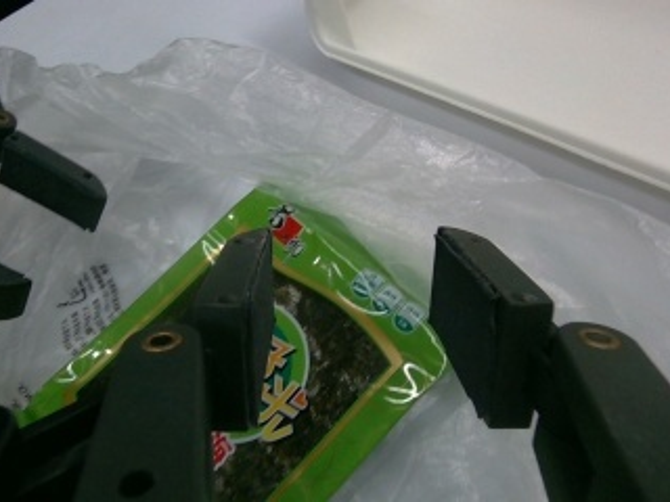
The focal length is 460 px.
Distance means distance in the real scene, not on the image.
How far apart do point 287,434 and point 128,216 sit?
5.77 inches

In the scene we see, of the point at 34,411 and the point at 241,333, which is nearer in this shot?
the point at 241,333

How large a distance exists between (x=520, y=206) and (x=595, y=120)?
0.199 feet

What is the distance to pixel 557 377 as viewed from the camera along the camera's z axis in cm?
6.8

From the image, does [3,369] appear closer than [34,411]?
No

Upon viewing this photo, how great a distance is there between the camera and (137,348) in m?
0.07

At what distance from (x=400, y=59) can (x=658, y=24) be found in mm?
130

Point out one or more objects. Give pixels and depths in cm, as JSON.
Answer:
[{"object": "bag", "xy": [199, 105], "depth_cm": 20.9}]

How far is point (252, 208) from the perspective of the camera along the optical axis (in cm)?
18.8

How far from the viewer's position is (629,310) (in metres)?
0.16

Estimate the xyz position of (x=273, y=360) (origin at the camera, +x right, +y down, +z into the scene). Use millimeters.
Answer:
(-22, 38, 158)

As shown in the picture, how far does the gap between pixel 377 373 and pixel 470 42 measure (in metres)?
0.20

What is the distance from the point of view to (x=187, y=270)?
18.2cm

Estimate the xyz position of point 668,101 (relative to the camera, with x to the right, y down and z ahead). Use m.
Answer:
(0.151, -0.068, 0.206)

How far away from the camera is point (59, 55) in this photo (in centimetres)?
33.3

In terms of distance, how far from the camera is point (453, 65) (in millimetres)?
248

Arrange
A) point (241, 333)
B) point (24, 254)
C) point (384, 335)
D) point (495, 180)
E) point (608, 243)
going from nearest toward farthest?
point (241, 333) → point (384, 335) → point (608, 243) → point (495, 180) → point (24, 254)

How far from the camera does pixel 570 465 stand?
0.06 metres
